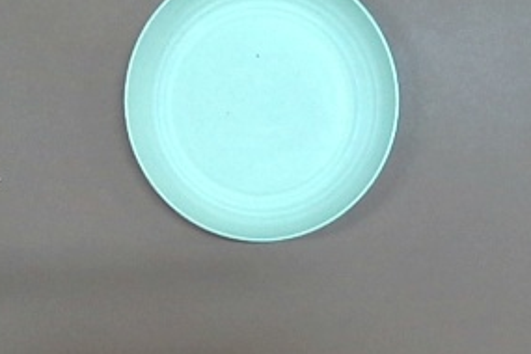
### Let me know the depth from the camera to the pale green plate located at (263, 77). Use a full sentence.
The range from the camera to the pale green plate located at (263, 77) is 23.8 in.

